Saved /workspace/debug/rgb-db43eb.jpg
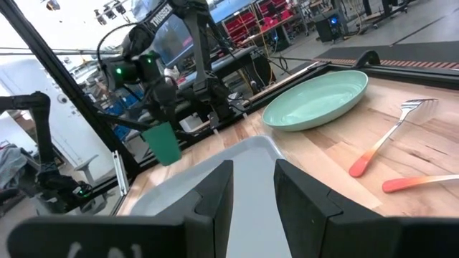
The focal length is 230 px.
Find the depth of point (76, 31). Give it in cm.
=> ~452.2 cm.
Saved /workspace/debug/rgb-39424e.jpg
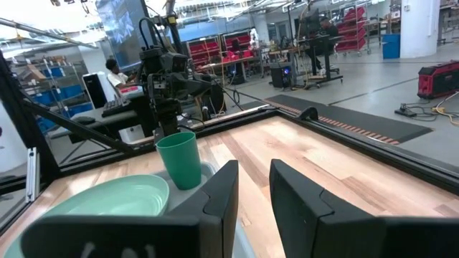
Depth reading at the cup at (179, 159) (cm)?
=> ~45.4 cm.
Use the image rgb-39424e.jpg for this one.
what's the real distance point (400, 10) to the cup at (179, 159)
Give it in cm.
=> ~657.1 cm.
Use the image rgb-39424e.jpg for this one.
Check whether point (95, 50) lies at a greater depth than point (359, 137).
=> Yes.
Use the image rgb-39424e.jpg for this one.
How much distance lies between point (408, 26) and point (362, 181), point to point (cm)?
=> ~633.1 cm.
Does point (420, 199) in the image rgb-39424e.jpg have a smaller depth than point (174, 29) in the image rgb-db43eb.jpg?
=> Yes.
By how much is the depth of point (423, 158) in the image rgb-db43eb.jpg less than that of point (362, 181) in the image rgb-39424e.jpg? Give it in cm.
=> 10.1 cm.
